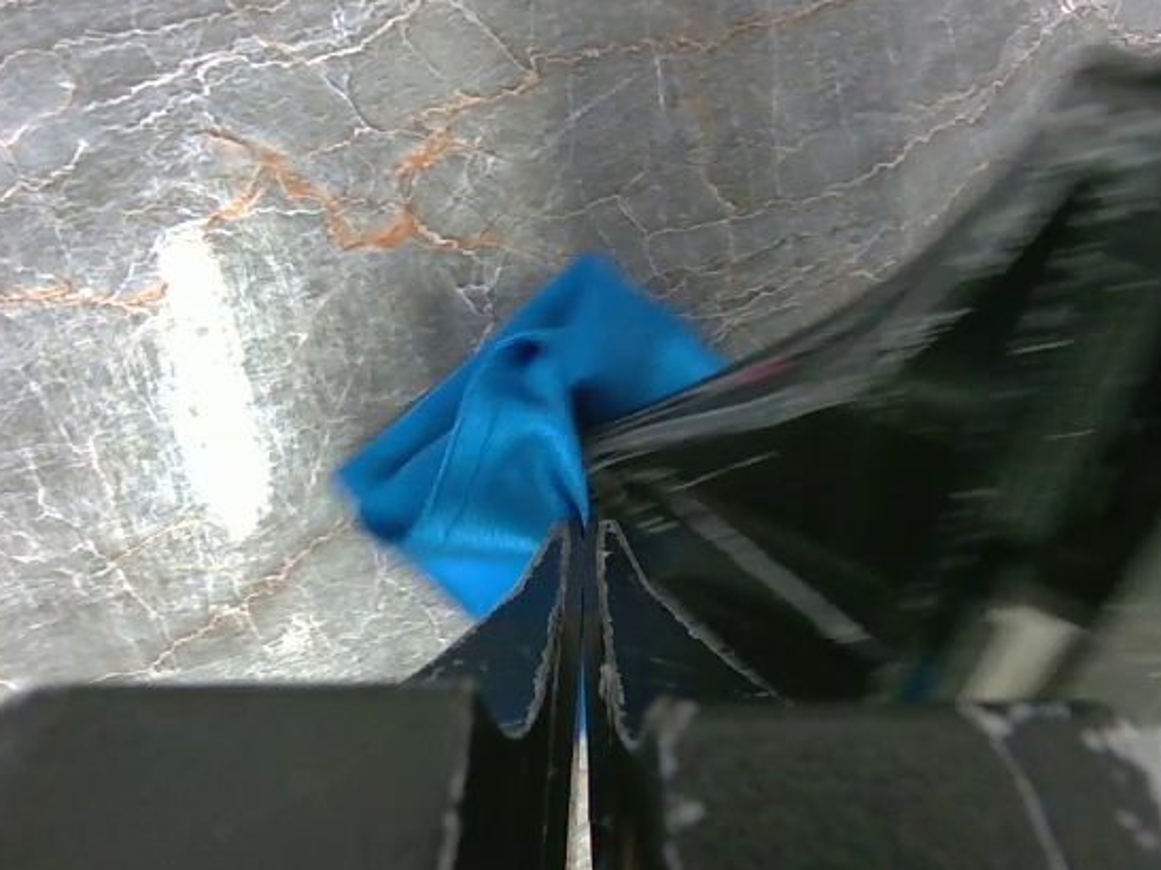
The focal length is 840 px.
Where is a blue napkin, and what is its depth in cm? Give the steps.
Location: (465, 486)
Endpoints: (403, 550), (656, 304)
Span in the image = √((656 - 403)² + (550 - 304)²) = 353 px
Real span ≈ 7.2 cm
Distance = focal length × real span / span in the image = 840 × 7.2 / 353 = 17.1 cm
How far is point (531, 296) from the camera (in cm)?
17.4
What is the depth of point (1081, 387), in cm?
8.8
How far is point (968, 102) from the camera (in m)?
0.182
